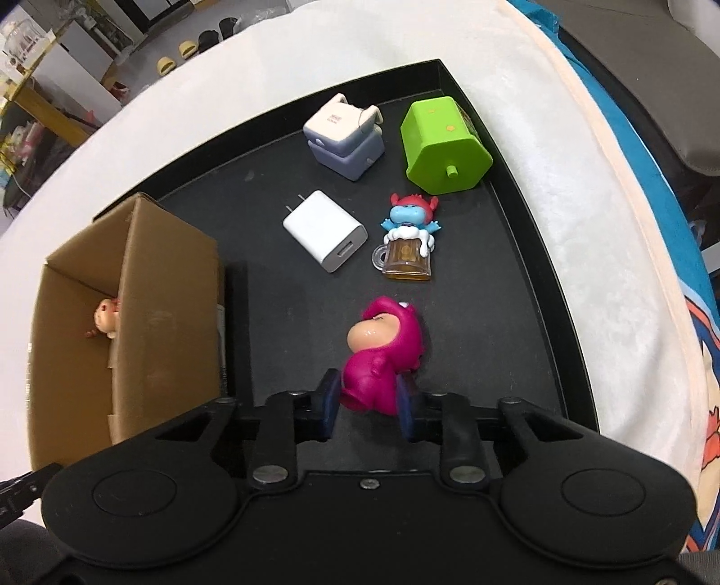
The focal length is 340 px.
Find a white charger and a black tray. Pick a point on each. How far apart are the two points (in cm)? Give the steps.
White charger: at (323, 228), depth ≈ 21.7 cm
Black tray: at (493, 309), depth ≈ 19.6 cm
Offset across the image ≈ 11.9 cm
Depth offset = 21.7 - 19.6 = 2.1 cm
Total distance = √(offset across the image² + depth offset²) = √(11.9² + 2.1²) = 12.1 cm
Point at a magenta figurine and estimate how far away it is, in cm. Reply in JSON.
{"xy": [383, 319], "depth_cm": 17.7}
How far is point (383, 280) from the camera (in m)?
0.22
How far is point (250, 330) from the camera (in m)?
0.23
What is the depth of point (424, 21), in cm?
28.4
